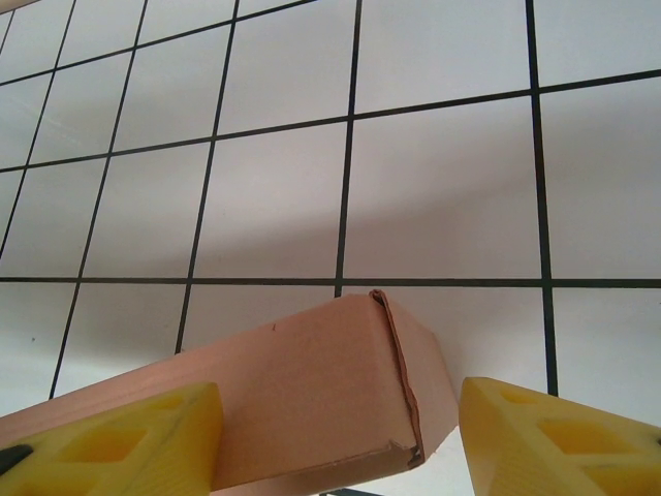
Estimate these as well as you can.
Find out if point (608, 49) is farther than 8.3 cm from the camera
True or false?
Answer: true
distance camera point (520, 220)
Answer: 19.4 cm
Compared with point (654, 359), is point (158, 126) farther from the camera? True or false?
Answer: true
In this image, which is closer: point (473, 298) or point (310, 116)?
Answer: point (473, 298)
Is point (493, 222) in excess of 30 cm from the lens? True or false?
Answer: false
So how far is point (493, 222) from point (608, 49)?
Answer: 10.5 cm
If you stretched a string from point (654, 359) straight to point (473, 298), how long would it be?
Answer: 7.2 cm
